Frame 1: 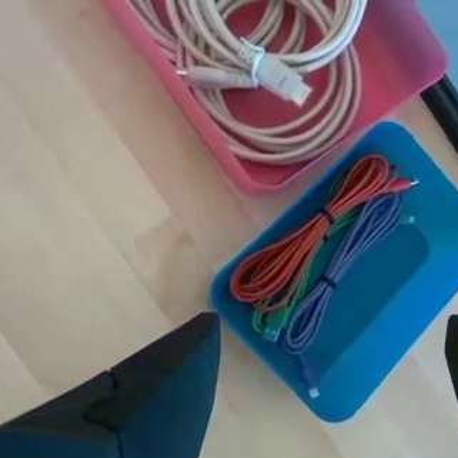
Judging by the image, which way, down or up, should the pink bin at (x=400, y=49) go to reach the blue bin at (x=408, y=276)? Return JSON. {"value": "down"}
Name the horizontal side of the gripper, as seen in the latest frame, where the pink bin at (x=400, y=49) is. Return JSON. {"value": "right"}
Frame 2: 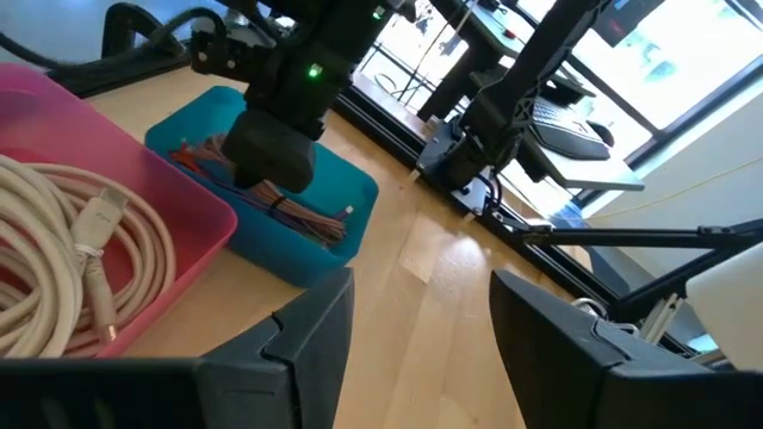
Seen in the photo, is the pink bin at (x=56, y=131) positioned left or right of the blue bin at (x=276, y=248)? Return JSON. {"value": "left"}
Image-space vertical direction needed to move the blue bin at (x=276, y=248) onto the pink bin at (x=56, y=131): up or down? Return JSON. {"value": "up"}
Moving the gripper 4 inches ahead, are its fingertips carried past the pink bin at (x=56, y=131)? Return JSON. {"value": false}
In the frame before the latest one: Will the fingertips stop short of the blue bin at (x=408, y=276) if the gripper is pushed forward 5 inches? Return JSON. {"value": true}
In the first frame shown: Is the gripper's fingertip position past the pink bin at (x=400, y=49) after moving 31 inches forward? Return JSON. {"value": true}
